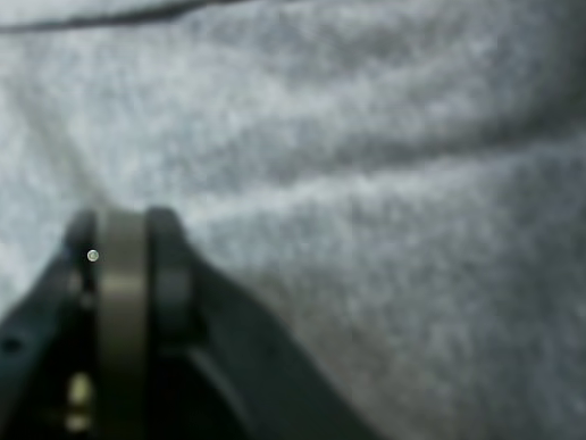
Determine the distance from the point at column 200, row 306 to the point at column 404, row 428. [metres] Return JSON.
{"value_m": 0.047}
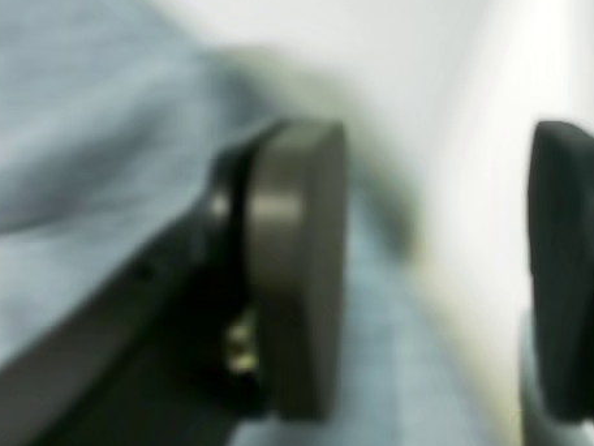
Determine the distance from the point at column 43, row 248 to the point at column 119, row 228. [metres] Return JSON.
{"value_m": 0.025}
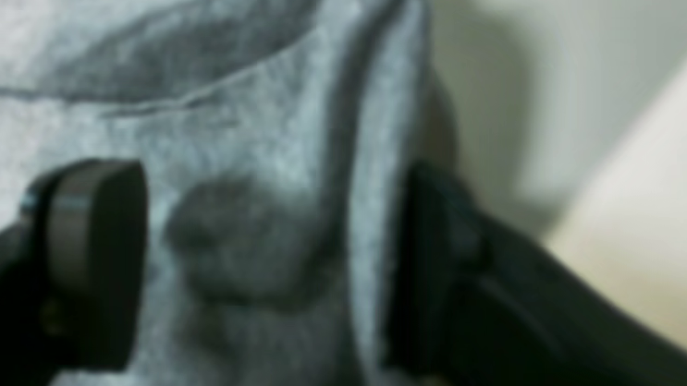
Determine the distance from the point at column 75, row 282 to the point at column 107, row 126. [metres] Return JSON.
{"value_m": 0.054}
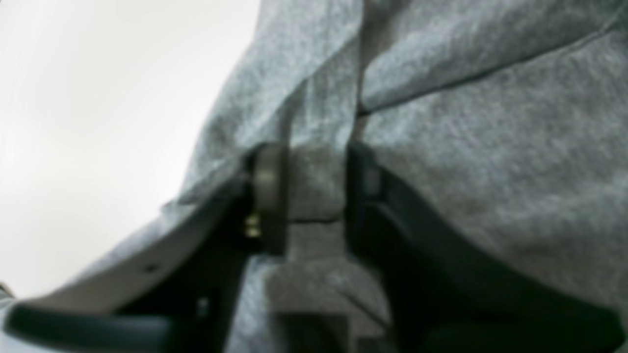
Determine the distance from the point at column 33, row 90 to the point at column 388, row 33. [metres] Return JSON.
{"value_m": 0.253}
